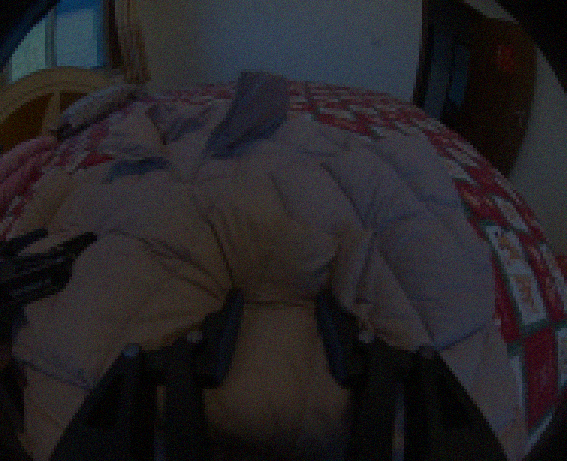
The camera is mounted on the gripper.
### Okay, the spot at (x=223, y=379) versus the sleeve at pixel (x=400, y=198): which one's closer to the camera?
spot at (x=223, y=379)

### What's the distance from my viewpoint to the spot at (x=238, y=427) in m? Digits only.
0.062

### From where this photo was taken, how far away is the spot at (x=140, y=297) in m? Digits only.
0.099

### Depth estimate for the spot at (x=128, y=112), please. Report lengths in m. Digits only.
0.679

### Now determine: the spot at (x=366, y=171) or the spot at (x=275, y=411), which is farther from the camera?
spot at (x=366, y=171)

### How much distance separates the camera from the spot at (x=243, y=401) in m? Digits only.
0.068

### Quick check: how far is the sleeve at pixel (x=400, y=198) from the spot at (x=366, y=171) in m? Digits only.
0.039

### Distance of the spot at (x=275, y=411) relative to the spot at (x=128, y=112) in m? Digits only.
1.095

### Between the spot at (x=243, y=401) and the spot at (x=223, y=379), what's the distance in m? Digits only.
0.013

